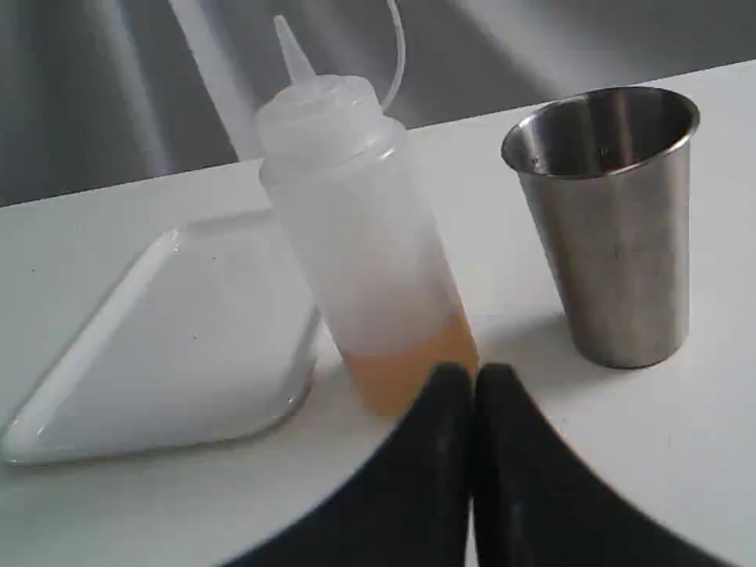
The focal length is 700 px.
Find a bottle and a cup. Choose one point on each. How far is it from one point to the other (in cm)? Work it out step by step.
Bottle: pixel (363, 228), depth ≈ 31.7 cm
Cup: pixel (614, 228), depth ≈ 30.7 cm
Offset across the image ≈ 11.1 cm
Depth offset = 31.7 − 30.7 = 1.0 cm
Straight-line distance = √(offset across the image² + depth offset²) = √(11.1² + 1.0²) = 11.1 cm
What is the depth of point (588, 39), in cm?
102.5
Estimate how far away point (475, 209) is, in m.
0.555
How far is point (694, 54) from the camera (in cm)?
103.6
